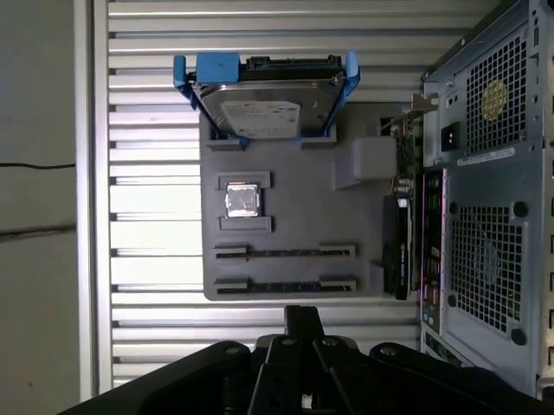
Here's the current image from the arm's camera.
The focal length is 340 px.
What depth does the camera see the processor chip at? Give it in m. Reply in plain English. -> The processor chip is at a depth of 0.351 m.
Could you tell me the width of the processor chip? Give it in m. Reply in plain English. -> The processor chip is approximately 0.035 m in width.
